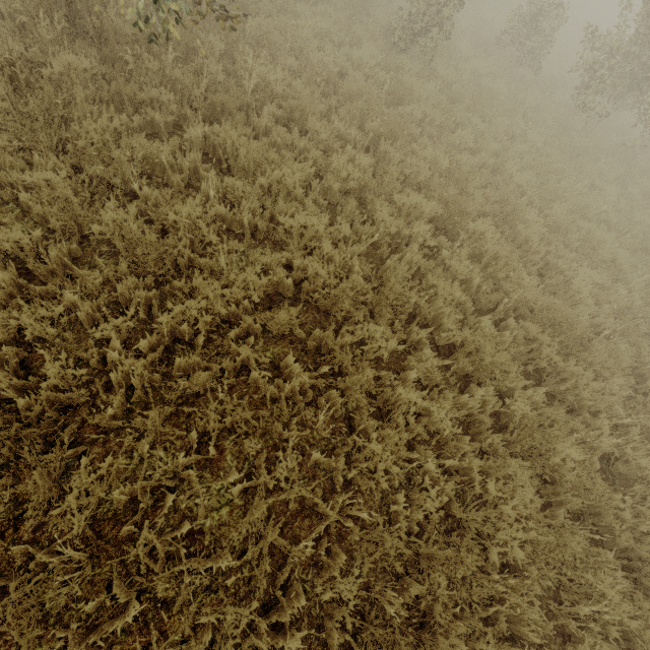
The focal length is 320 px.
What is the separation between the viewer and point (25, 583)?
2.30m

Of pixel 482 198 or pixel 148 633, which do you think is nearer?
pixel 148 633

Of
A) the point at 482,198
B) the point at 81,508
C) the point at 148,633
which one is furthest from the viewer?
the point at 482,198

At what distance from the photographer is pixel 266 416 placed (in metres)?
3.37

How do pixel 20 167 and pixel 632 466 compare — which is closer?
pixel 20 167

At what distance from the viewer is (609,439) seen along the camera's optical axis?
4.16 metres

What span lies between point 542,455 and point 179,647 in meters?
4.34

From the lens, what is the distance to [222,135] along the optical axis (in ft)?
14.9

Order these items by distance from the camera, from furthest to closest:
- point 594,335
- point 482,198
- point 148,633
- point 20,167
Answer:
point 482,198, point 594,335, point 20,167, point 148,633

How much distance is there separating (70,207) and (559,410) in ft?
20.7

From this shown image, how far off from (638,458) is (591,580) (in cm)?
186

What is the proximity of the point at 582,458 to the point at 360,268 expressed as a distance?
3.58 m

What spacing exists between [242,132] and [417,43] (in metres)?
7.61

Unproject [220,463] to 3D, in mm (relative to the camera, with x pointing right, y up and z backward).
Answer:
(-973, -1296, -3037)

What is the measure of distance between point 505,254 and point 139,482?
5.42 meters

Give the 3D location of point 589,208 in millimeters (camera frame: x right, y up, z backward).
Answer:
(6093, 2678, -7484)

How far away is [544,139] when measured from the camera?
28.6 feet

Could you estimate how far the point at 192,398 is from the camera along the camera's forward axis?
3.24 metres

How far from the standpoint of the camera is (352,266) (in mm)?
4535

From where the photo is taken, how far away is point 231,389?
3.40 metres

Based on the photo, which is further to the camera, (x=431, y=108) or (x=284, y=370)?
(x=431, y=108)

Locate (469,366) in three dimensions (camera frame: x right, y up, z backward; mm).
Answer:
(1887, -536, -4238)

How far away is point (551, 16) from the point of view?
11133mm
